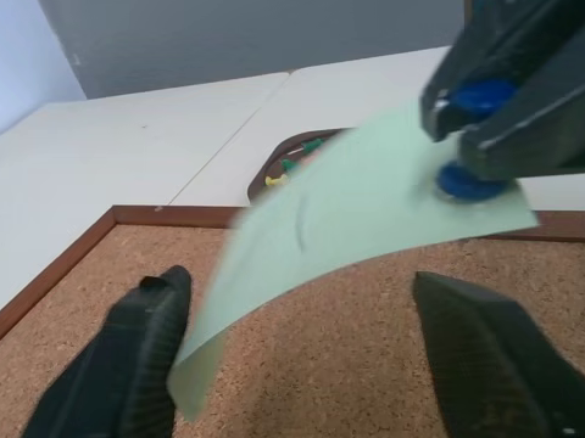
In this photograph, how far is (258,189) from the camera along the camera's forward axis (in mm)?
286

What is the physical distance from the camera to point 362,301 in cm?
18.8

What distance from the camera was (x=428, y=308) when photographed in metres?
0.102

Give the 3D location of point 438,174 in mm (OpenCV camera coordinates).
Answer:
(22, -7, 76)

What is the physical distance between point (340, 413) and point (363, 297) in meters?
0.052

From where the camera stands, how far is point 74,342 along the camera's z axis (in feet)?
0.679

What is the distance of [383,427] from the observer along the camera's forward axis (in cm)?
14.1

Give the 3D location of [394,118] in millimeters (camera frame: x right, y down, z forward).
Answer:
(21, -20, 100)

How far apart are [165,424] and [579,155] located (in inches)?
2.82

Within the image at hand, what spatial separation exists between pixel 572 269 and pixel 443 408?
111 mm

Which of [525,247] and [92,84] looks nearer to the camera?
[525,247]

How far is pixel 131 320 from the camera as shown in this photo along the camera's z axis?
7.4cm

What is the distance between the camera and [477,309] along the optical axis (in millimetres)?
79

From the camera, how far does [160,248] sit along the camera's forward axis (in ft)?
0.841

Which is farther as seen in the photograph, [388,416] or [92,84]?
[92,84]

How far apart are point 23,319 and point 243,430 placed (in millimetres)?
146

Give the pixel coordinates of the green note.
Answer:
(361, 202)

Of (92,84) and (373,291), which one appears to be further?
(92,84)
